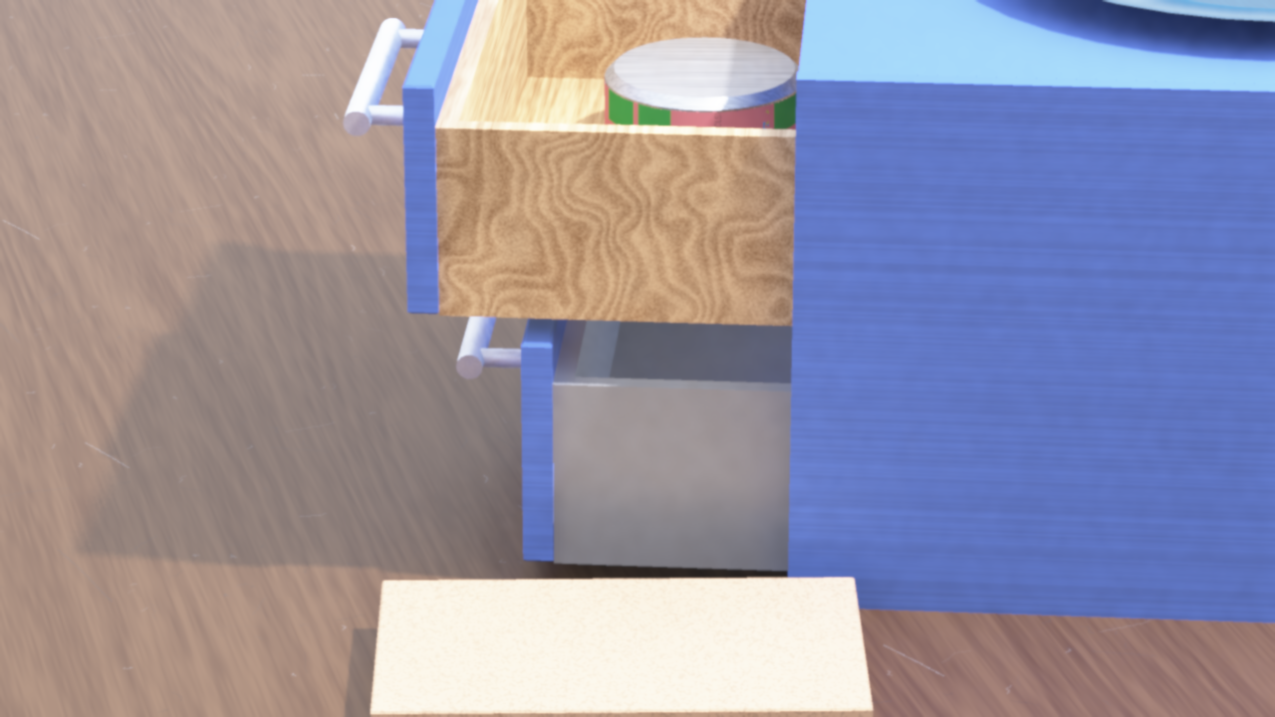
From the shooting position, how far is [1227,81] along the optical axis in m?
1.526

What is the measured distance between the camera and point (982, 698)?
1.543 meters

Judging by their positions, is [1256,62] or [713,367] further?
[713,367]

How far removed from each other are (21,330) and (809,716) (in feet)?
1.735

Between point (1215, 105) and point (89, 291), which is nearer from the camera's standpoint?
point (1215, 105)

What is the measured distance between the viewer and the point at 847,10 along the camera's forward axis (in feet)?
5.251

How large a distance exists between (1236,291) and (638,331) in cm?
36.8

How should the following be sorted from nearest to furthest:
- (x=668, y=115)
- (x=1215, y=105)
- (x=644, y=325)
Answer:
(x=1215, y=105), (x=668, y=115), (x=644, y=325)

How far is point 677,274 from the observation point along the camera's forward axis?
62.04 inches

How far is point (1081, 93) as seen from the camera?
151.9cm

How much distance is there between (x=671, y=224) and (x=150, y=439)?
30.4 centimetres

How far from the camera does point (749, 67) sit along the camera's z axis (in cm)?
174.1

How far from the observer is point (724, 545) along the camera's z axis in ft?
5.316

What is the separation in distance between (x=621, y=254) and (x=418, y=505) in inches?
7.08

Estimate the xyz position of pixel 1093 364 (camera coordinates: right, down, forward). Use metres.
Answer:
(0.174, 0.002, 1.562)

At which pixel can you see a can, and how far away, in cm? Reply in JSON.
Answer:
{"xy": [702, 86], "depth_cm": 172.0}

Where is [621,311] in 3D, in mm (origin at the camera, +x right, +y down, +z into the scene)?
(-6, -18, 1584)

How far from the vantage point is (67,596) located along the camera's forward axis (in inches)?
63.81
